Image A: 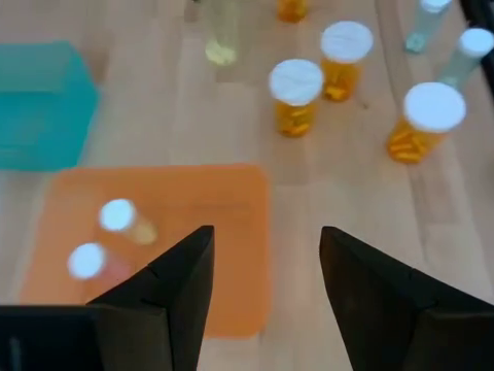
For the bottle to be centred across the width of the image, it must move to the left.
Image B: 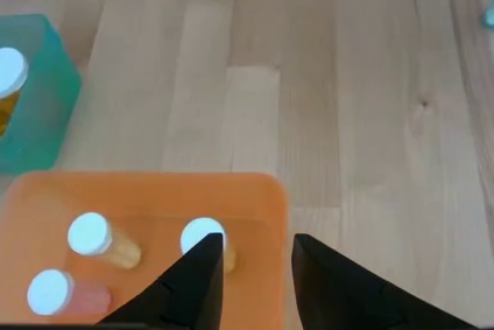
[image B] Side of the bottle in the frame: left.
